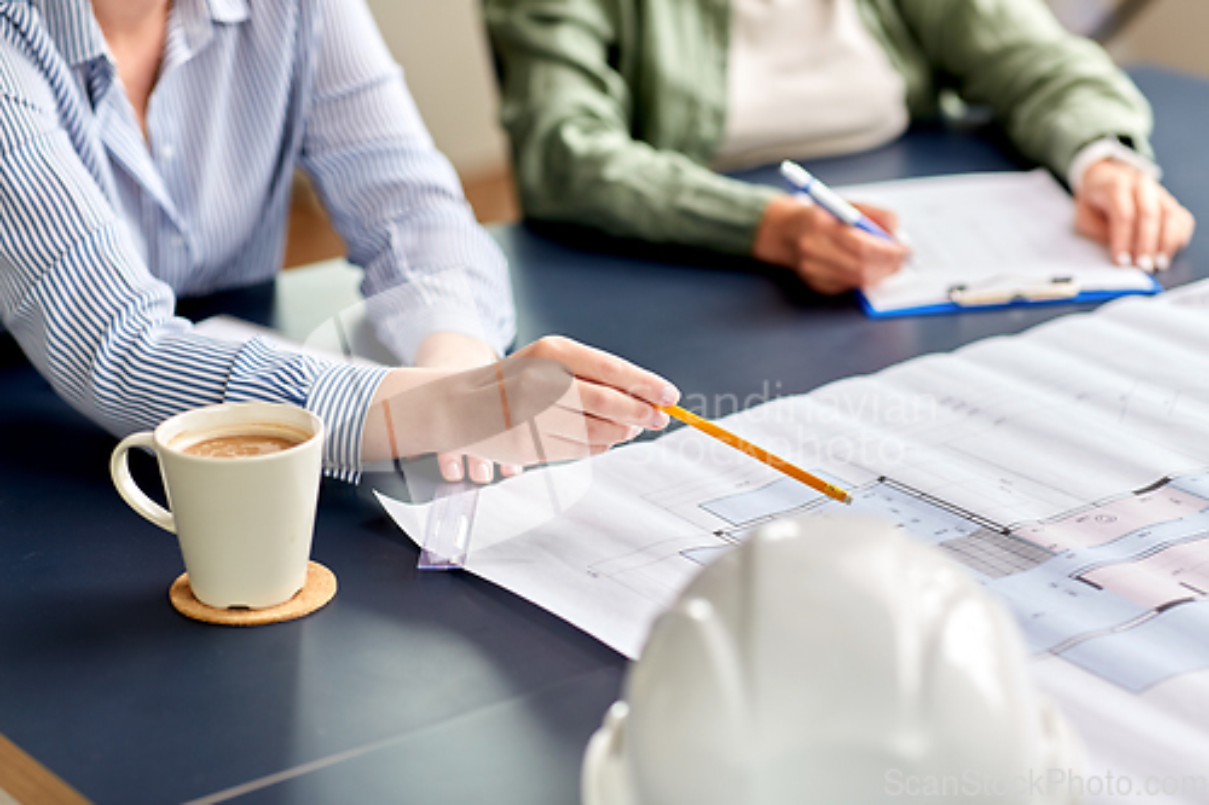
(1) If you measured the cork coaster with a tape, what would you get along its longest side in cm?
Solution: 8.2cm
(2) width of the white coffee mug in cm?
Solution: 8.3cm
